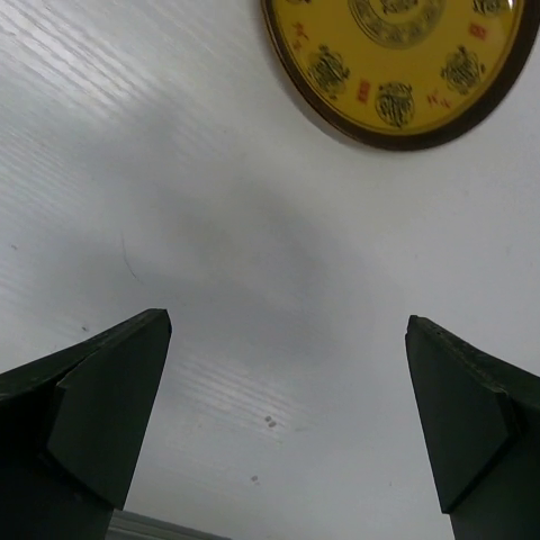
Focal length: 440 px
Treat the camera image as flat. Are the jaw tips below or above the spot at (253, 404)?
The jaw tips appear above the spot at (253, 404) in the camera image.

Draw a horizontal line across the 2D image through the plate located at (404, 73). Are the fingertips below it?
Yes.

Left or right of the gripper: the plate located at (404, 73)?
That's right.

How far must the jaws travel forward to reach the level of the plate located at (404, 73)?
Still 14.0 centimeters.

